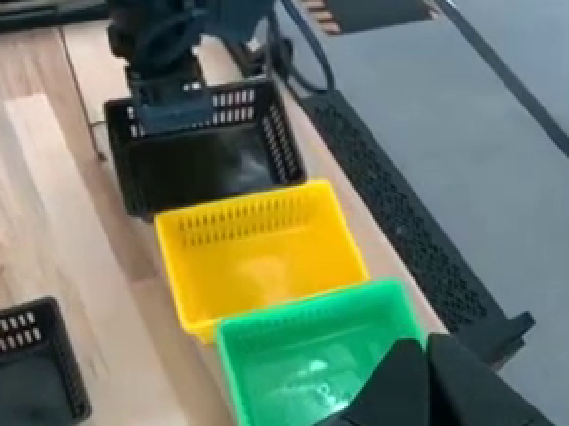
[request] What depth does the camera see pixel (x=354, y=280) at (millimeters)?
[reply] It's about 566mm away.
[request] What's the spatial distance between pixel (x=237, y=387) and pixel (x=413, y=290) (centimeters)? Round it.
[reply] Around 23cm.
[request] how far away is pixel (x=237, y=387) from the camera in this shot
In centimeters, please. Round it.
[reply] The depth is 47cm.
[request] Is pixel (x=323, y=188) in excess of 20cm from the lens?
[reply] Yep
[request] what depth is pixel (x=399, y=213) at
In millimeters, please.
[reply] Pixel (x=399, y=213) sits about 1085mm away.
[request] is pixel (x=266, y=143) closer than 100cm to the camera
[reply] Yep
